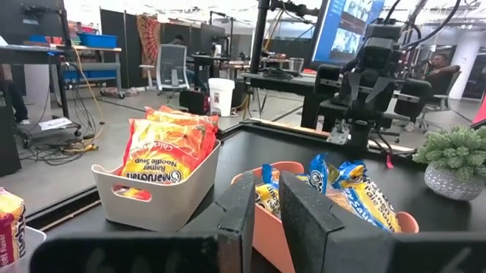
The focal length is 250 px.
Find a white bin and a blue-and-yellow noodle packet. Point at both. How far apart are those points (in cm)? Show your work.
White bin: pixel (222, 86), depth ≈ 425.7 cm
Blue-and-yellow noodle packet: pixel (368, 201), depth ≈ 26.6 cm
Gap in the image plane ≈ 111.6 cm
Depth gap = 425.7 − 26.6 = 399.1 cm
Straight-line distance = √(gap in the image plane² + depth gap²) = √(111.6² + 399.1²) = 414.4 cm
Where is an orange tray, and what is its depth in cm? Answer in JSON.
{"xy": [270, 246], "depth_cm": 28.7}
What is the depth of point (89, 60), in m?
4.570
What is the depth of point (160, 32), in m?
5.128
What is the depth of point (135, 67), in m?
5.246
